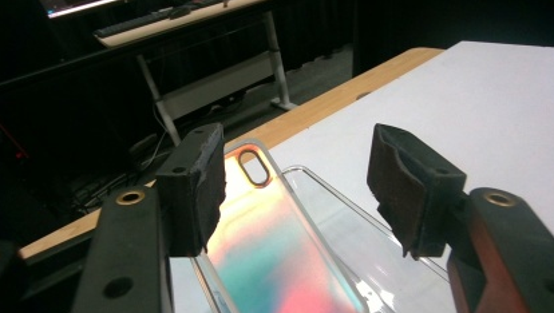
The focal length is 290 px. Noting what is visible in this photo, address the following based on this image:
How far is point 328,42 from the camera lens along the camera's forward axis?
2459mm

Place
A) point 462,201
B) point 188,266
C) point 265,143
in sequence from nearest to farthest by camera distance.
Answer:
point 462,201
point 188,266
point 265,143

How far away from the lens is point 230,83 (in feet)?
5.593

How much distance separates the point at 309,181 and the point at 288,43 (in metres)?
2.219

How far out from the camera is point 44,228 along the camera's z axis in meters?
1.139

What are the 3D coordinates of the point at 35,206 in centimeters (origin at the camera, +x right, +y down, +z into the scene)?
(-92.8, 19.3, 110.9)

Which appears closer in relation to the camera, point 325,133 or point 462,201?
point 462,201

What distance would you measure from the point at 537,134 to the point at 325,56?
7.706ft

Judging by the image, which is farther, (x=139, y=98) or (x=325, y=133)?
(x=139, y=98)

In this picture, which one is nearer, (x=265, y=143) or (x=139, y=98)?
(x=265, y=143)

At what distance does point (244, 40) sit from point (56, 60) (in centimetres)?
100.3

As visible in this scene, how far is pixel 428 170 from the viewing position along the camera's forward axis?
77mm

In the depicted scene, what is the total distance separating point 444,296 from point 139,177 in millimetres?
1614

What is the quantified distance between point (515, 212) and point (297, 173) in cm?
16.0

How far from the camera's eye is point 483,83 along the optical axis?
1.349 feet

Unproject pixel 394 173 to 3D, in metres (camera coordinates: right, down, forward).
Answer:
(0.037, 0.005, 0.091)

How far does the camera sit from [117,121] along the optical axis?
58.82 inches

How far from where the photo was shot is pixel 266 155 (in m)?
0.212

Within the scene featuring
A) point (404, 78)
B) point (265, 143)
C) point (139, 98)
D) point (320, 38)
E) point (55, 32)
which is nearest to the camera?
point (265, 143)

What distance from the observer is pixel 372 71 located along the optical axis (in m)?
0.574

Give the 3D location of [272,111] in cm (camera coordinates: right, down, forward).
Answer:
(-3.0, -28.9, 188.3)

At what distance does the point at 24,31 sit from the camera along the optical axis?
1.063 metres

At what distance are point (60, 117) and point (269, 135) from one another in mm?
1361
